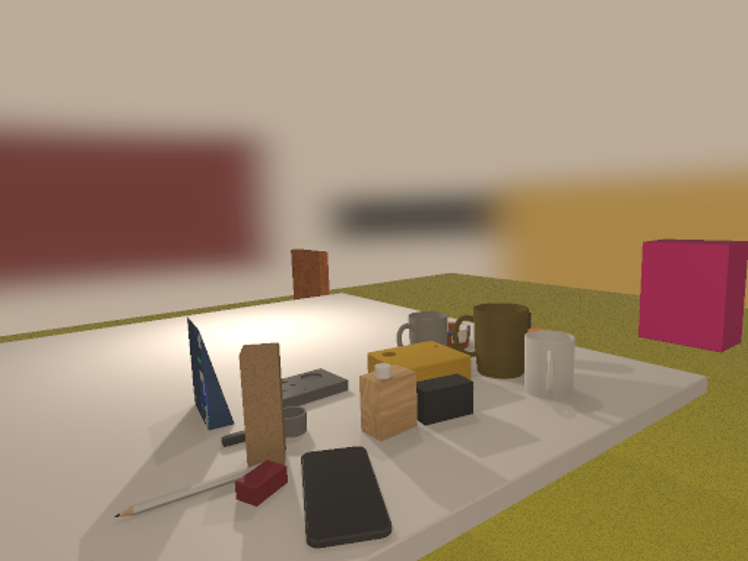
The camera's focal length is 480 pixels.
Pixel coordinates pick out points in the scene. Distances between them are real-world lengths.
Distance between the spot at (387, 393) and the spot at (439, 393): 83 mm
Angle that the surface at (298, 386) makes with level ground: 4°
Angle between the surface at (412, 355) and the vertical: 90°
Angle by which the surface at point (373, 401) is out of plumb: 0°
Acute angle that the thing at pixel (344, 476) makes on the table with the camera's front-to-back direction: 10°
